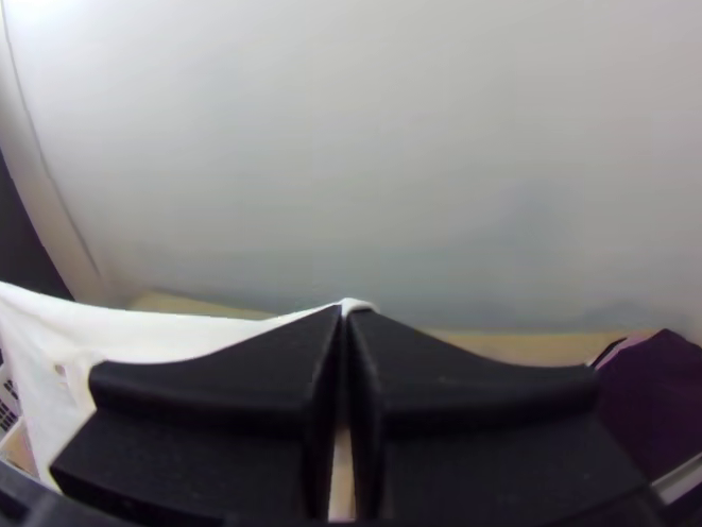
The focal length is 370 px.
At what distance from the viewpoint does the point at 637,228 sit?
442 millimetres

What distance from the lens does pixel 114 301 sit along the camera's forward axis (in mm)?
1174

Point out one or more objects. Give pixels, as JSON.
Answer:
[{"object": "shirt", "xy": [124, 336]}]

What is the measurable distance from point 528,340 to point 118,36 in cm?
96.0

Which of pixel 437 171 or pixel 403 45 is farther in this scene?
pixel 437 171

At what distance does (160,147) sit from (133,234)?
13.04 inches

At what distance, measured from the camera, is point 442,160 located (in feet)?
1.622

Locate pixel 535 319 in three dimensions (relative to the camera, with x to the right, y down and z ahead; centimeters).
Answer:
(33.4, 10.9, 60.0)

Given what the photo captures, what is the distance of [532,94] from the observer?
39.5cm

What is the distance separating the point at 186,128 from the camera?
60.7 cm

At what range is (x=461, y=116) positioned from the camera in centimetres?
44.7

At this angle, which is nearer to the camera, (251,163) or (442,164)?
(442,164)

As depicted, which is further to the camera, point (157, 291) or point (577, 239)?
point (157, 291)

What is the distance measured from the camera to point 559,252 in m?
0.513

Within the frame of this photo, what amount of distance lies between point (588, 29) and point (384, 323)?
477mm

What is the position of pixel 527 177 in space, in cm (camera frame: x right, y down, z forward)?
(25.1, -11.5, 46.5)

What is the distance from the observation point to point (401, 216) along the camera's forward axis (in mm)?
569

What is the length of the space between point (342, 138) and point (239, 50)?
0.223m
